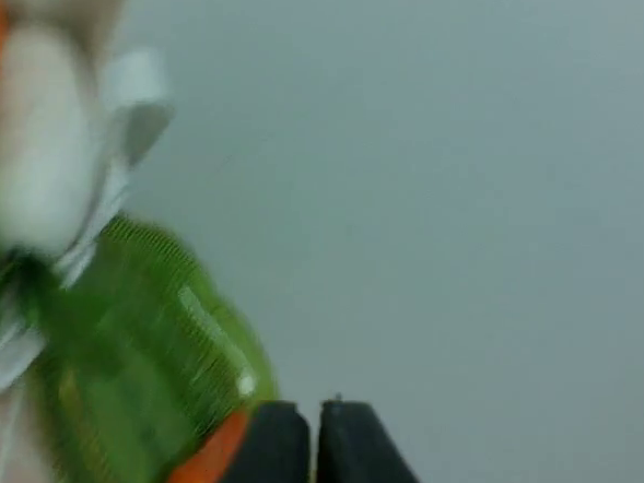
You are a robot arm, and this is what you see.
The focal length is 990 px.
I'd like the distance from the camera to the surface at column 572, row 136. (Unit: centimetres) 59.9 centimetres
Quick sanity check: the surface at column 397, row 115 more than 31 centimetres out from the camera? yep
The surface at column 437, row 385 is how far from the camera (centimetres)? 71.3 centimetres
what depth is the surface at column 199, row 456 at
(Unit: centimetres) 54.2 centimetres
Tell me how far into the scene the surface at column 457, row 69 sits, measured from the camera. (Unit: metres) 0.573 metres
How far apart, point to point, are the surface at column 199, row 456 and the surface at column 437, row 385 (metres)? 0.228 metres
